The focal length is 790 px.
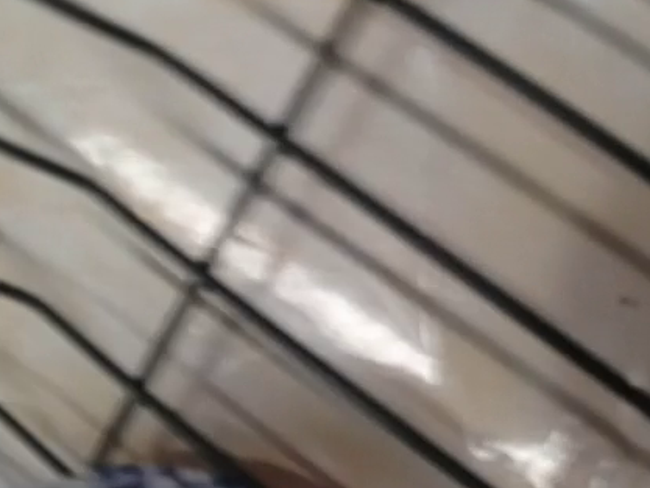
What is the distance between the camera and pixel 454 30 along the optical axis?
0.127 metres

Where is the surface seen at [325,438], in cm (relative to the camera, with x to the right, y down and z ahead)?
(0.0, 3.7, 14.9)

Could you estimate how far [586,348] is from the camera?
12.8 centimetres

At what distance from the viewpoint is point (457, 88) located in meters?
0.128

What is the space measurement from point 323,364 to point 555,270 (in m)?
0.046

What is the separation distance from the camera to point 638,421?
127mm

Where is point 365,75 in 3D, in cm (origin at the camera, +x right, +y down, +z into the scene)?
(0.7, -2.9, 13.3)

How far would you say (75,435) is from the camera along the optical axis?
0.171 metres

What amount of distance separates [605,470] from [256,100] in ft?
0.295

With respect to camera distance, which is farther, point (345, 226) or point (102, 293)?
point (102, 293)

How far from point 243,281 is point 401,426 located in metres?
0.040

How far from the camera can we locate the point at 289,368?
0.149 metres

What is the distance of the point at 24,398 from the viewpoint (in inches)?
6.89

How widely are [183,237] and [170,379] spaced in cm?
3.0

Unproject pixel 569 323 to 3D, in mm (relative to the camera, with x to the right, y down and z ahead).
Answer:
(41, 13, 128)

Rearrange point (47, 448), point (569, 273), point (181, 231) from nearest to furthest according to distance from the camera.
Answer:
point (569, 273) → point (181, 231) → point (47, 448)

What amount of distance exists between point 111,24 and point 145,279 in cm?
5.0

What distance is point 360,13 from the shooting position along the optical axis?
132mm

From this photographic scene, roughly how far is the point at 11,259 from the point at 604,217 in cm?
12.2

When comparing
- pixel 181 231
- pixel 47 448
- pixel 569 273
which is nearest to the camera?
pixel 569 273

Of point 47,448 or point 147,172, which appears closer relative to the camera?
point 147,172

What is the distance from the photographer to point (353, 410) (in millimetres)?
146

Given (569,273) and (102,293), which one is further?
(102,293)
